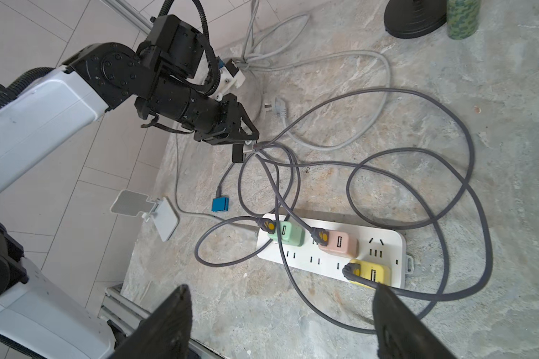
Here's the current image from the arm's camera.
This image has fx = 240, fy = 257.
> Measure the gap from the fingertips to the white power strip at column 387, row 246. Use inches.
10.5
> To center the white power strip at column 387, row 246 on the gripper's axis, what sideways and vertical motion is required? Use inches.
5.6 to the right, 5.8 down
